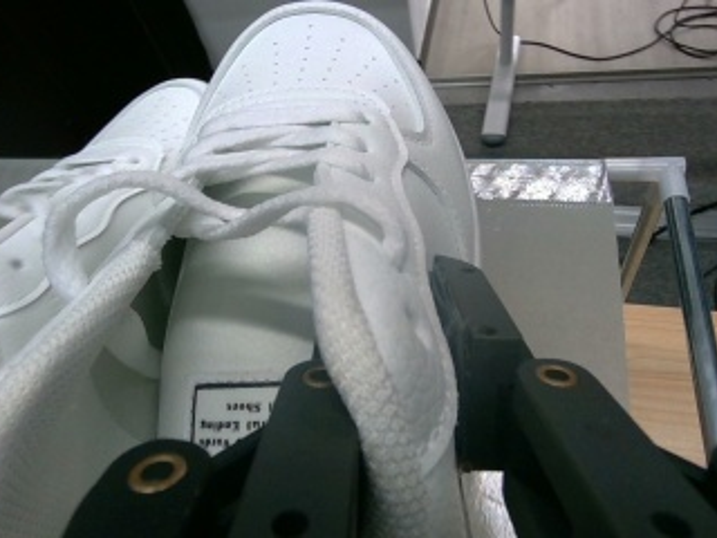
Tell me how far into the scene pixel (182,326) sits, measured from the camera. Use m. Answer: About 0.108 m from the camera.
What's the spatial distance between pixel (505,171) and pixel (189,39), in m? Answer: Estimated: 1.610 m.
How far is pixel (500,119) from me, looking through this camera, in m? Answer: The depth is 1.425 m.
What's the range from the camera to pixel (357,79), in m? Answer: Looks like 0.143 m.
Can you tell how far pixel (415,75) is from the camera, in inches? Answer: About 6.1 in.
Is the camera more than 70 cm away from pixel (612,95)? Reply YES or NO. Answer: YES.
